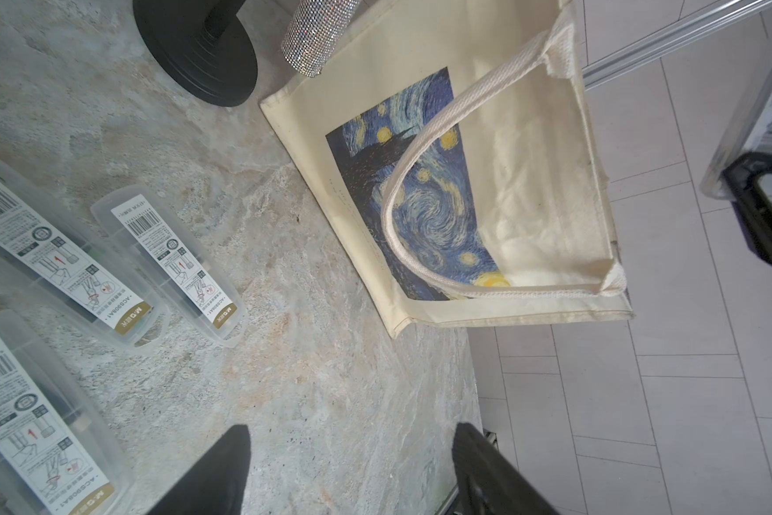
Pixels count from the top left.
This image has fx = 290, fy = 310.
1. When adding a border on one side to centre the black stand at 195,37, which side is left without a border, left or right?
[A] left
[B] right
B
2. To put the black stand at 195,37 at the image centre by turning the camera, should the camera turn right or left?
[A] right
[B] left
B
